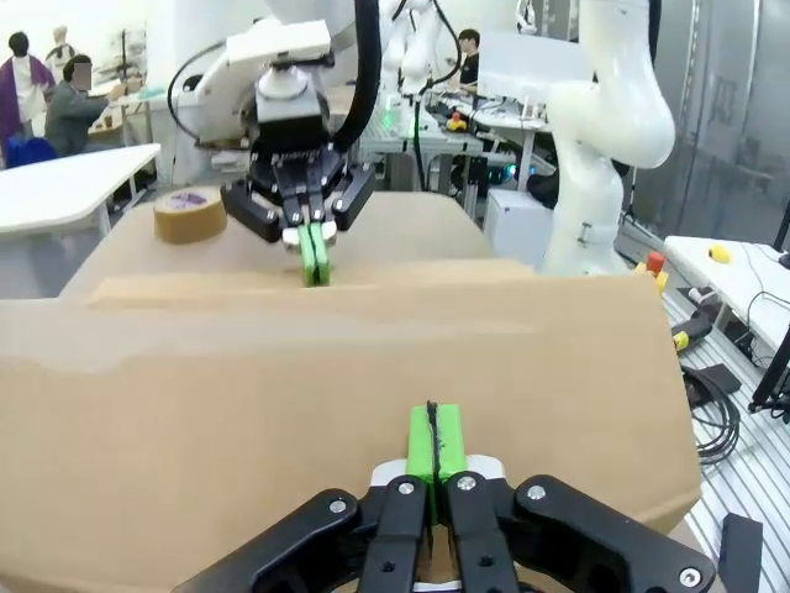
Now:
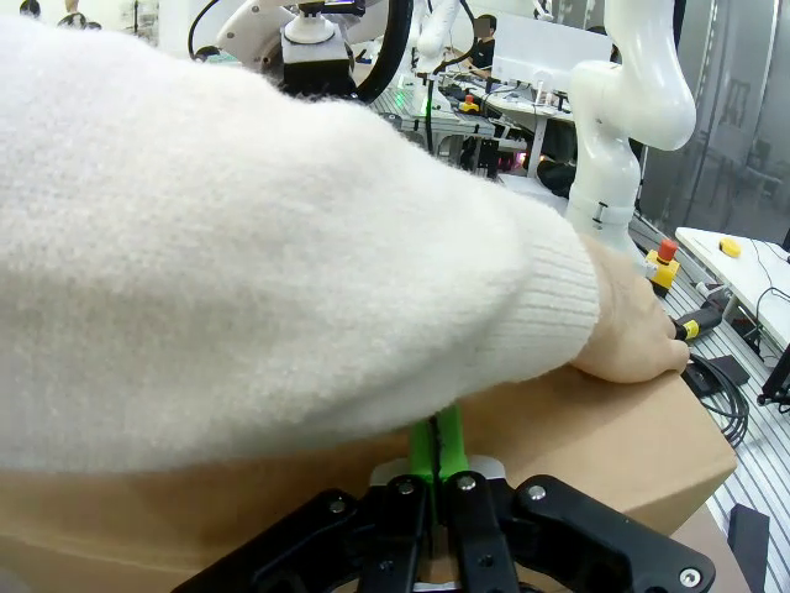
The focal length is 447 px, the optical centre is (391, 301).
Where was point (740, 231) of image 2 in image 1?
[731, 233]
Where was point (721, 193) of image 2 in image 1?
[713, 193]
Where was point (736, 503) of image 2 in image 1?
[728, 511]
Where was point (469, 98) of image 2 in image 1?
[456, 116]
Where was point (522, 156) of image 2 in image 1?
[513, 169]
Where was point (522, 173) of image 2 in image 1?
[513, 186]
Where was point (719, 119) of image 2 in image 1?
[707, 119]
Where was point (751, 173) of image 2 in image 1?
[742, 171]
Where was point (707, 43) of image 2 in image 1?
[691, 45]
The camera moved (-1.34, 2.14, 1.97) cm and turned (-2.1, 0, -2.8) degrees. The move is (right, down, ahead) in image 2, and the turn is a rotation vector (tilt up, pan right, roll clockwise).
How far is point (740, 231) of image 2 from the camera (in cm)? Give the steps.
Match in image 1: (731, 233)
Lens distortion: too large to triangulate
Depth ≈ 242.7 cm
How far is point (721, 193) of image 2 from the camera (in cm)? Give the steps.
Match in image 1: (713, 193)
Lens distortion: too large to triangulate
Depth ≈ 252.4 cm
